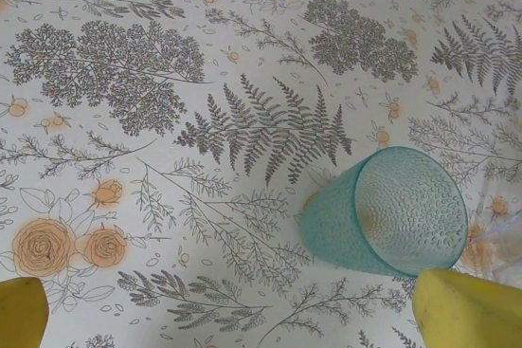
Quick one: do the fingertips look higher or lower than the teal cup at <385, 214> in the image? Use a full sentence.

The fingertips are lower in the image.

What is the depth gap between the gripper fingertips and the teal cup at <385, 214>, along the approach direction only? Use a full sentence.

Projected onto the approach axis, the distance from the fingertips to the teal cup at <385, 214> comes to 17 cm.

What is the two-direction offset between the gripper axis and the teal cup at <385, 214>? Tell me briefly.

It's 12 cm to the right and 9 cm down.

